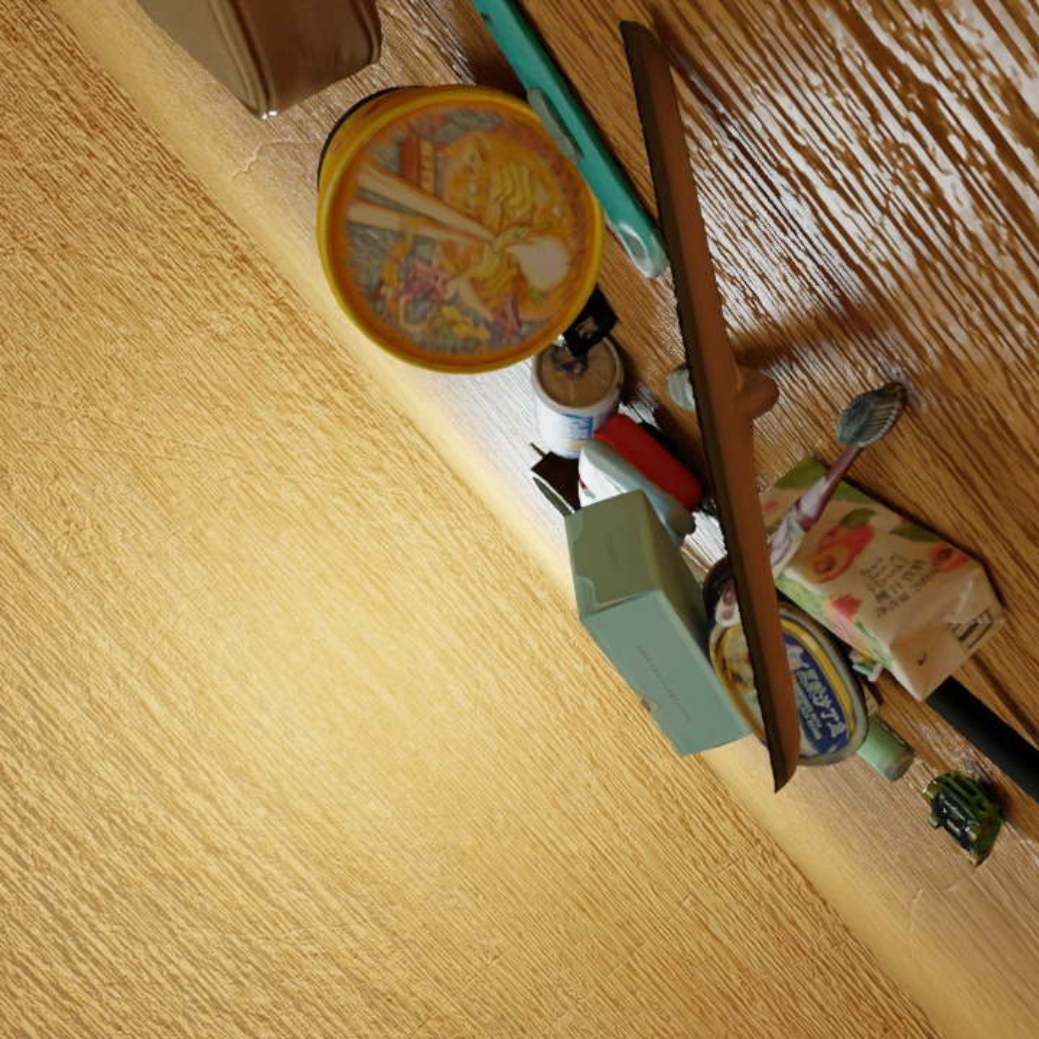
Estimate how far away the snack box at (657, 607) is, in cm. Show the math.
Edge pixels: (606, 499), (692, 754)
Actual size across the line of sight ≈ 15.7 cm
Size in pixels = √((692 - 606)² + (754 - 499)²) = 269 px
Focal length ≈ 1320 px
Distance = focal length · actual size / size in pixels = 1320 · 15.7 / 269 = 77.0 cm
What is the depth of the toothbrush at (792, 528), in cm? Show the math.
Edge pixels: (900, 382), (714, 624)
Actual size across the line of sight ≈ 12.1 cm
Size in pixels = √((900 - 714)² + (624 - 382)²) = 305 px
Distance = focal length · actual size / size in pixels = 1320 · 12.1 / 305 = 52.4 cm
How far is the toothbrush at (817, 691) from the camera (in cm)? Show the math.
Edge pixels: (780, 604), (899, 778)
Actual size across the line of sight ≈ 15.4 cm
Size in pixels = √((899 - 780)² + (778 - 604)²) = 211 px
Distance = focal length · actual size / size in pixels = 1320 · 15.4 / 211 = 96.3 cm
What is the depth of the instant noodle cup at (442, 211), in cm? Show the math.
Edge pixels: (316, 230), (605, 230)
Actual size across the line of sight ≈ 12.9 cm
Size in pixels = 605 - 316 = 289 px
Distance = focal length · actual size / size in pixels = 1320 · 12.9 / 289 = 58.9 cm
